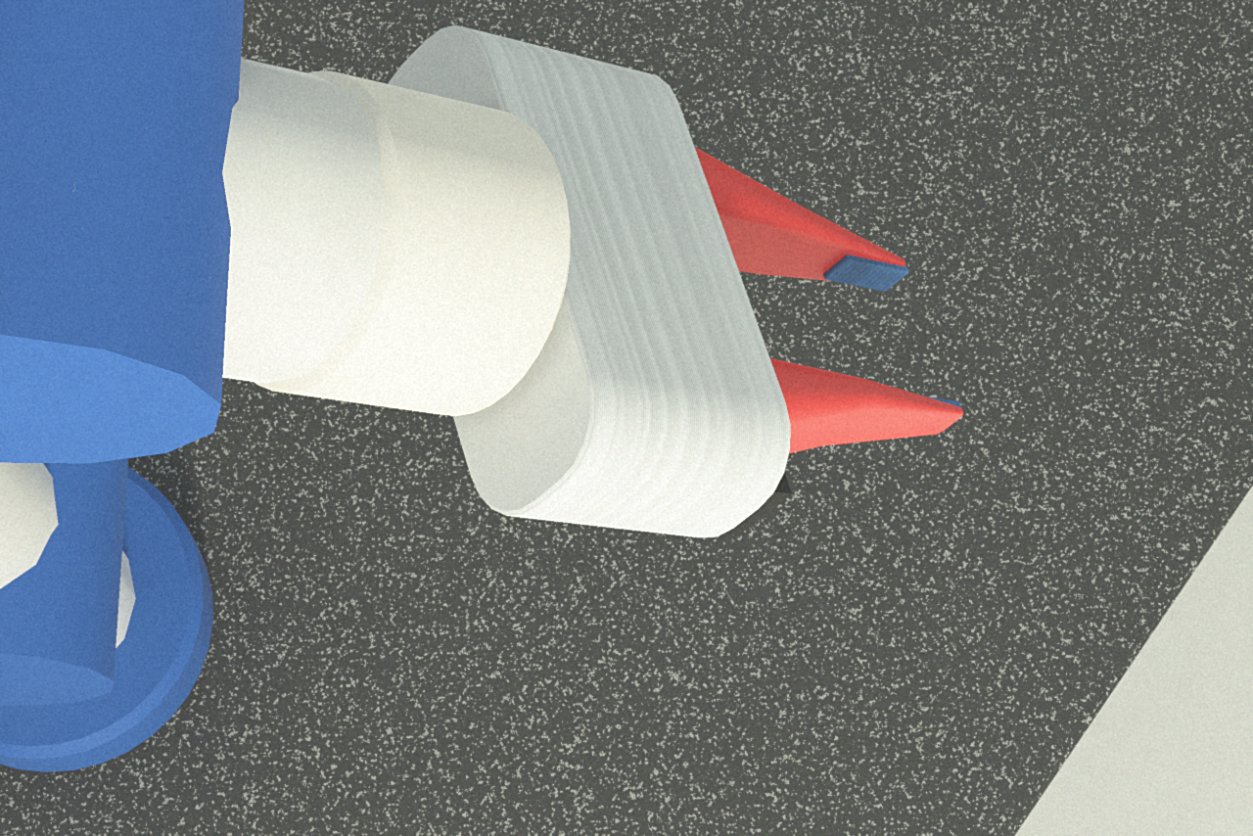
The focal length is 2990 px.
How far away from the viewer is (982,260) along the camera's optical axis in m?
1.18

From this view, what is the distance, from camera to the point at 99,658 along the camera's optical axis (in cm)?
100.1

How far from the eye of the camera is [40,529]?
98.1 cm

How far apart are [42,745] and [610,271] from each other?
1.558ft

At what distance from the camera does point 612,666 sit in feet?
3.73

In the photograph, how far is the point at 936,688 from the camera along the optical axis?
1.13 metres

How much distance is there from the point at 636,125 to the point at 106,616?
353mm

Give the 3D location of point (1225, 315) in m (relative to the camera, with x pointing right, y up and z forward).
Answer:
(0.235, 0.040, 1.175)

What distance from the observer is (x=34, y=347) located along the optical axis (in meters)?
0.57

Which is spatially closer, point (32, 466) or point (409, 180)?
point (409, 180)

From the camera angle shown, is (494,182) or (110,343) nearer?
(110,343)

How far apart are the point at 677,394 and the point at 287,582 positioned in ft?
1.59

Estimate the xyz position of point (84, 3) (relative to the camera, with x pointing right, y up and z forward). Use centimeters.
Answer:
(-10.7, 8.2, 59.2)

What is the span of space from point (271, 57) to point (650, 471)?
56.8cm

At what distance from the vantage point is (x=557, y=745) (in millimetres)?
1128

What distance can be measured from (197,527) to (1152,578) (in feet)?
1.21

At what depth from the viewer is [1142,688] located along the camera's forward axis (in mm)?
2046

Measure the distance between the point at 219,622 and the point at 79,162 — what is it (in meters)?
0.58

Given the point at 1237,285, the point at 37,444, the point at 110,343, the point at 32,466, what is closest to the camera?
the point at 110,343

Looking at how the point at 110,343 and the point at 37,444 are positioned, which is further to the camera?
the point at 37,444

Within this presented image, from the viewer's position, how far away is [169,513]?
1121 mm

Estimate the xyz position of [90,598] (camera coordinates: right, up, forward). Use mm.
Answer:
(-179, -60, 998)

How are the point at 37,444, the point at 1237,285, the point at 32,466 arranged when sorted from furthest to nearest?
the point at 1237,285, the point at 32,466, the point at 37,444
